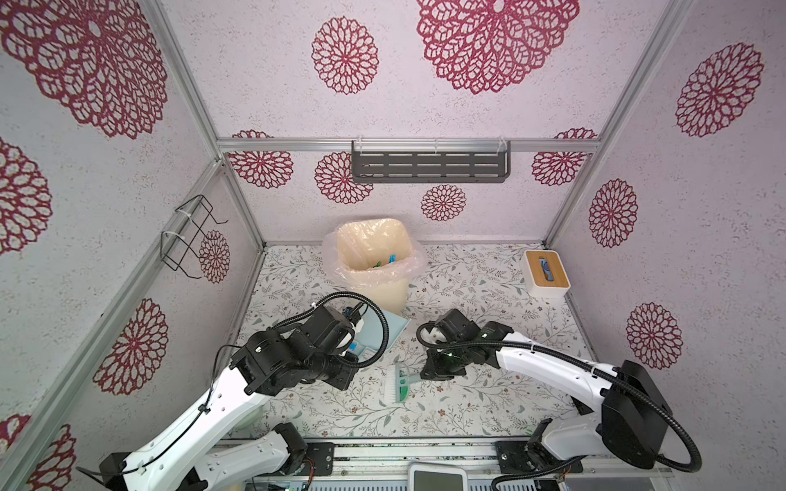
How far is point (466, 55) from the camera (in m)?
0.779
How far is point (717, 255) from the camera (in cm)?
63.6
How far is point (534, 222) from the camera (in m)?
1.212
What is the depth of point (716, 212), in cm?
63.5
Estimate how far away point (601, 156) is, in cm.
95.9
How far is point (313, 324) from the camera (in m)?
0.480
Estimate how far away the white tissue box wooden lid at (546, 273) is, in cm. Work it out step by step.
True size ≈ 15.2 cm
Opposite edges: (524, 273), (567, 273)
Size in the image = 567 - 524 = 43 px
Focal length ≈ 300 px
Distance from the camera = focal length · true size / size in the image = 300 · 15.2 / 43 = 106.0 cm
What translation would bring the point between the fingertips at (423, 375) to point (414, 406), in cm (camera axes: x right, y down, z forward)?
-1.8, 9.8, 4.2
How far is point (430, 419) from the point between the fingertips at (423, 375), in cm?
13.0
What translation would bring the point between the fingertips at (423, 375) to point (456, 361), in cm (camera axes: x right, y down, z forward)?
6.4, -7.2, -11.3
